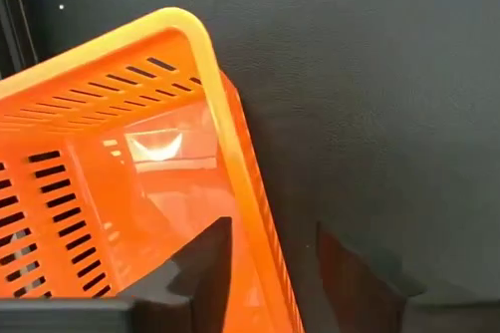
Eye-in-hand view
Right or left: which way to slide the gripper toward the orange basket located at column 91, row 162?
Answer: Left
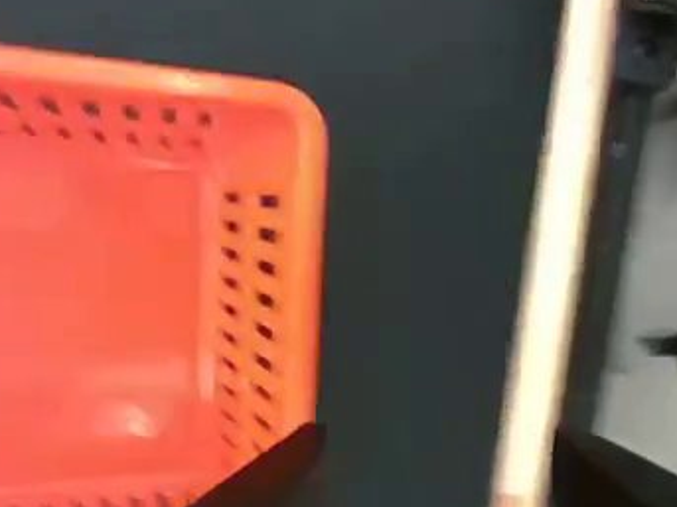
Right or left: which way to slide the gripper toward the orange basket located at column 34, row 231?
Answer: Left
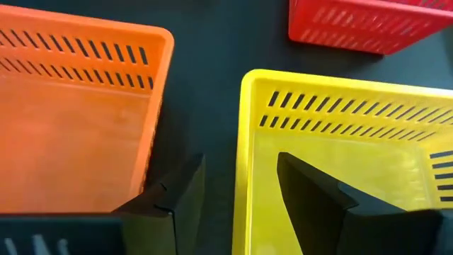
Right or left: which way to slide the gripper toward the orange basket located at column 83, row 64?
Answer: Left
